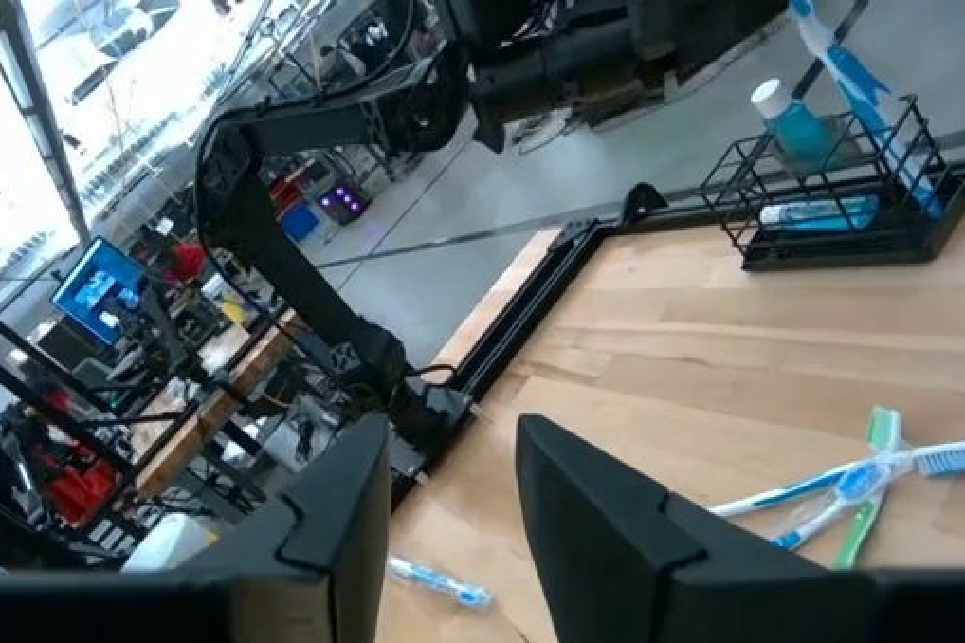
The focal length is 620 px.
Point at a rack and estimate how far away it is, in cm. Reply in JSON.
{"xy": [888, 160], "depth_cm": 45.5}
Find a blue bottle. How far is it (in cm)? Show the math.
Position in the image: (799, 131)
Edge pixels: (769, 79), (820, 168)
Size in the image = sqrt((820 - 769)**2 + (168 - 79)**2) = 103 px
Real size ~ 8.7 cm
Depth = focal length * real size / size in the image = 620 * 8.7 / 103 = 52.4 cm
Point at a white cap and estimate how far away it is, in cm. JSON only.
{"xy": [770, 95], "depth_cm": 48.6}
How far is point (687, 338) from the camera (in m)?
0.595
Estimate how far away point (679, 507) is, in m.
0.070
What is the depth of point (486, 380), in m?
0.792
